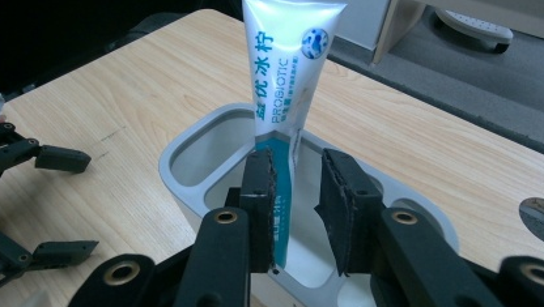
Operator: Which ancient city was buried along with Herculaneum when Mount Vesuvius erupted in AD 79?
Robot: Pompeii was buried in that eruption.
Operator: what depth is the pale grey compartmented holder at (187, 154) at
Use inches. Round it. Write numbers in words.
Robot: seven inches
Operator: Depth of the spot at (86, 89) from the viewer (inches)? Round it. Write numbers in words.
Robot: fourteen inches
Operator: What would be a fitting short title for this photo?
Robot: Robot gripper at a toothpaste tube
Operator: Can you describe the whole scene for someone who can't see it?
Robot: A black gripper reaches over a light wooden desk, with its jaws on either side of a white and teal toothpaste tube. The tube stands upright in a pale grey holder with compartments. More black gripper-like jaws are visible at the left, and a grey floor shows behind the desk.
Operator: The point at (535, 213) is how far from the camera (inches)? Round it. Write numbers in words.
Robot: ten inches
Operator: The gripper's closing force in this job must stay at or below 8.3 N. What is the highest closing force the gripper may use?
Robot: The gripper may use at most 8.3 N.
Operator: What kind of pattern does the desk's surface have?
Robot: It has a light wood-grain pattern.
